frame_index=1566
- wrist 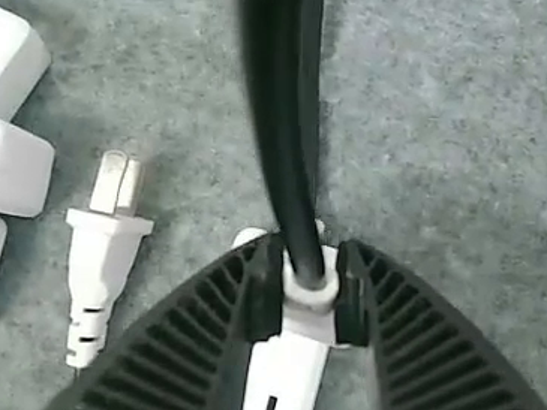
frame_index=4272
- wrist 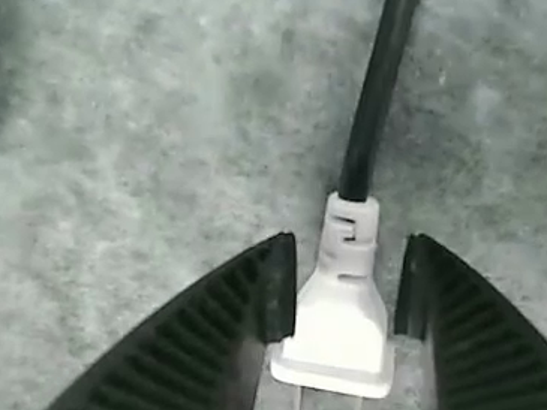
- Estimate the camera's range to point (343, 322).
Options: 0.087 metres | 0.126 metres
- 0.126 metres
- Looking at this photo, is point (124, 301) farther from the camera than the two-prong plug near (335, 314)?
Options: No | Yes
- Yes
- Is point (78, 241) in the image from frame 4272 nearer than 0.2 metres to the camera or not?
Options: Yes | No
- Yes
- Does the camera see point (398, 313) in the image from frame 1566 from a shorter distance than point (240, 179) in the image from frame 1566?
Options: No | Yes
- Yes
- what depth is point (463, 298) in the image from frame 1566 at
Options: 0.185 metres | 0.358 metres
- 0.185 metres
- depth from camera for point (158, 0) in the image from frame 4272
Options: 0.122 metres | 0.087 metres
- 0.122 metres
